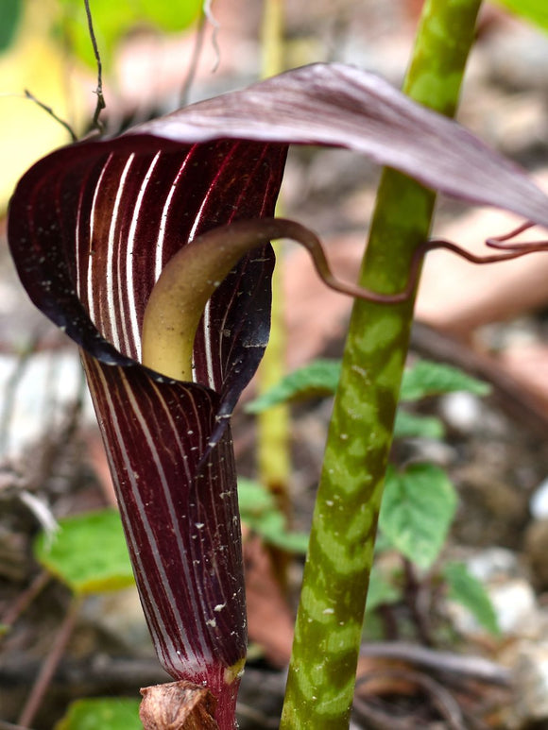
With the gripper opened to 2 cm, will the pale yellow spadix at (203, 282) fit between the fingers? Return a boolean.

true

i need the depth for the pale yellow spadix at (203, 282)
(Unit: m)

around 0.249 m

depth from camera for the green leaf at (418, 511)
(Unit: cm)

around 40.7 cm

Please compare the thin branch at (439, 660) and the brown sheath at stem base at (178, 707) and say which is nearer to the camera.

the brown sheath at stem base

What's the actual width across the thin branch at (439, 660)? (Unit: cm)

around 0.7 cm

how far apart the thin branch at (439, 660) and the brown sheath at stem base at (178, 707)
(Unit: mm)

around 205 mm

